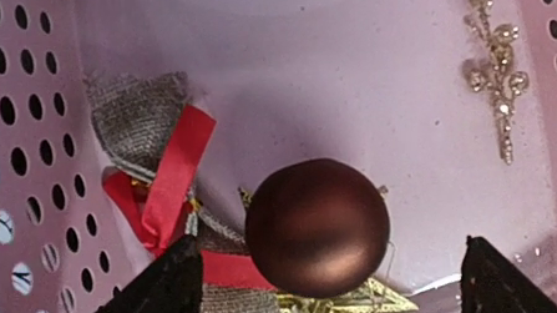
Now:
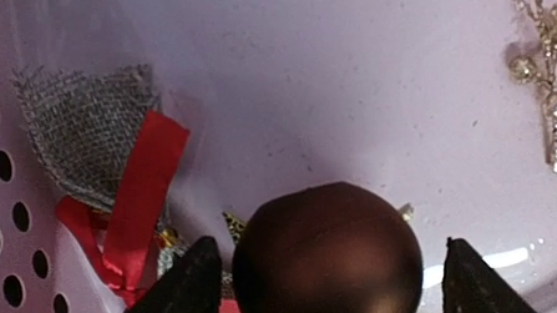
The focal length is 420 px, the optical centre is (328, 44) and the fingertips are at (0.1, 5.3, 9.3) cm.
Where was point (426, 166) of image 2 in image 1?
[398, 155]
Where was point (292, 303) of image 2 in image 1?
[284, 242]
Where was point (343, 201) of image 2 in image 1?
[328, 169]
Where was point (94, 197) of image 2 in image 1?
[139, 171]
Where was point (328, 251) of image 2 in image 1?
[315, 203]
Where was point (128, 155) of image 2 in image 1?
[168, 139]
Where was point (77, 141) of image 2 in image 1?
[129, 128]
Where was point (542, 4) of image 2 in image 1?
[489, 28]
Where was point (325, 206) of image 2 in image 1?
[315, 172]
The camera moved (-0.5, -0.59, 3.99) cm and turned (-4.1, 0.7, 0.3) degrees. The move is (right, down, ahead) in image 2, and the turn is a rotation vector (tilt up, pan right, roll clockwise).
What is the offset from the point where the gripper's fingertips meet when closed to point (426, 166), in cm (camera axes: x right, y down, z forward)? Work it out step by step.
Match in image 1: (398, 155)
Lens distortion: small
Corrected for the turn = (398, 155) rotated by (4.1, -0.7, -0.3) degrees = (392, 123)
Shift in y = 123 - 166 = -43 px
Pixels from centre = 123 - 44 = 79 px
Depth = (focal length × move down - pixels from centre × move ahead) / shift = (420 × (-0.59) - 79 × 3.99) / (-43) = (-247.8 - 315.21) / (-43) = -563.01 / (-43) = 13.1 cm
Right of the camera ≈ 3.2 cm
Down from the camera ≈ 4.0 cm
Offset = (right, down, depth) - fingertips = (3.2, 4.0, 13.1) - (0.1, 5.3, 9.3) = (3.1, -1.3, 3.8) cm
Between the fingers? no
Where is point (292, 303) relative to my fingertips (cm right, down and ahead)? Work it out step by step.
Match in image 1: (284, 242)
Lens distortion: too large to triangulate
Depth ≈ 8.0 cm
Right of the camera ≈ -0.8 cm
Down from the camera ≈ 5.7 cm
Offset = (right, down, depth) - fingertips = (-0.8, 5.7, 8.0) - (0.1, 5.3, 9.3) = (-0.9, 0.4, -1.3) cm
Between the fingers? yes
